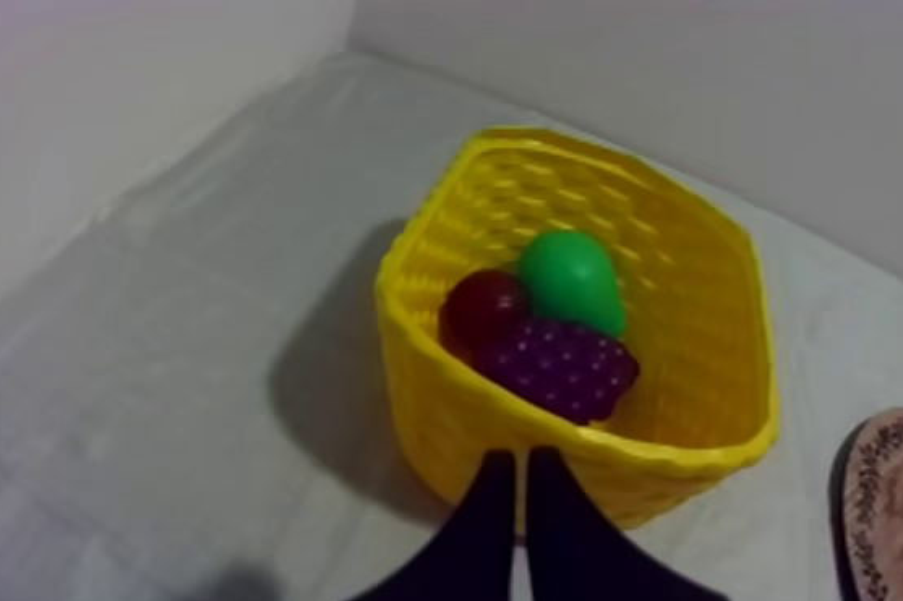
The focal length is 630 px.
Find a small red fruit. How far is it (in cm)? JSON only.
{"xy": [482, 305], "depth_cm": 33.7}
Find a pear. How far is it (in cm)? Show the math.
Location: (573, 279)
Opposite edges: (519, 260), (620, 292)
Size in pixels = sqrt((620 - 519)^2 + (292 - 260)^2) = 106 px
Physical size: about 6.3 cm
Depth = focal length * physical size / size in pixels = 630 * 6.3 / 106 = 37.4 cm
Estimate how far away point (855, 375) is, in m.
0.438
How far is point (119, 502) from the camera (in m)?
0.243
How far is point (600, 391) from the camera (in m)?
0.307
